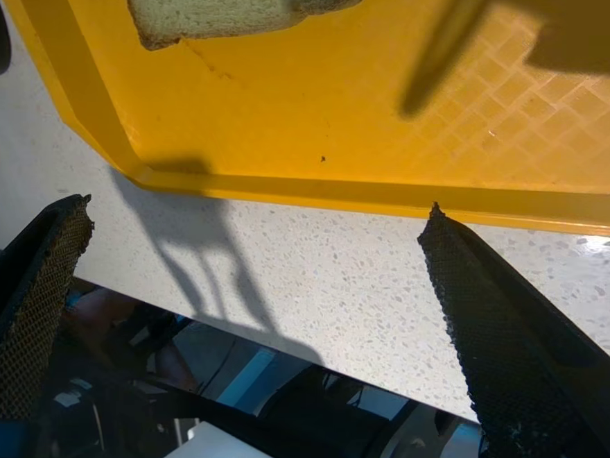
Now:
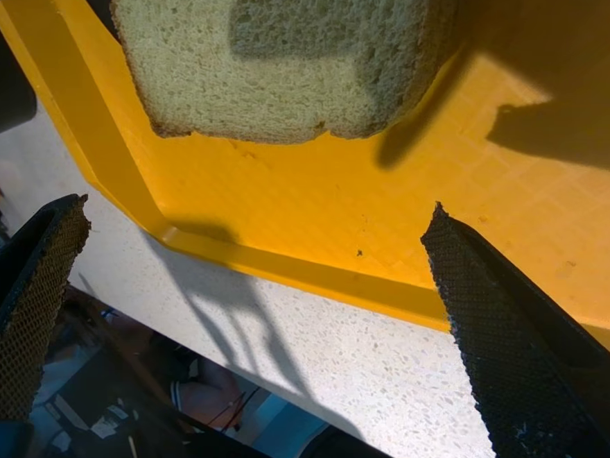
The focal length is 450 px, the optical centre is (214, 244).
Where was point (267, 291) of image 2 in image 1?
[237, 221]
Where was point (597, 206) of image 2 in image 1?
[510, 74]
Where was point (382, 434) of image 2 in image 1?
[340, 353]
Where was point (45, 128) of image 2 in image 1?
[19, 79]
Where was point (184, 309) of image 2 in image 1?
[153, 261]
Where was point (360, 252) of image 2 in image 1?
[323, 158]
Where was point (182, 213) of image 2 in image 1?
[157, 152]
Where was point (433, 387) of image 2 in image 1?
[385, 288]
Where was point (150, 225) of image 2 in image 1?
[125, 167]
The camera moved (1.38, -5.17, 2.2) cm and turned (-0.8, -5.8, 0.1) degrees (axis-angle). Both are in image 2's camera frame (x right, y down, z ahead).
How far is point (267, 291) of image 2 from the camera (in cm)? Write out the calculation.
Same point in image 1: (237, 221)
Lens distortion: small
Corrected for the turn = (237, 221) rotated by (0.8, 5.8, -0.1) degrees = (283, 214)
Disparity in y = 214 - 291 = -77 px
Pixels from centre = 214 - 244 = -30 px
Depth = (focal length · move down - pixels from centre · move ahead) / disparity = (450 · (-5.17) - (-30) · 2.2) / (-77) = (-2326.5 - (-66)) / (-77) = -2260.5 / (-77) = 29.4 cm
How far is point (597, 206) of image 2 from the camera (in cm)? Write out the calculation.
Same point in image 1: (510, 74)
Lens distortion: small
Corrected for the turn = (510, 74) rotated by (0.8, 5.8, -0.1) degrees = (582, 53)
Disparity in y = 53 - 206 = -153 px
Pixels from centre = 53 - 244 = -191 px
Depth = (focal length · move down - pixels from centre · move ahead) / disparity = (450 · (-5.17) - (-191) · 2.2) / (-153) = (-2326.5 - (-420.2)) / (-153) = -1906.3 / (-153) = 12.5 cm
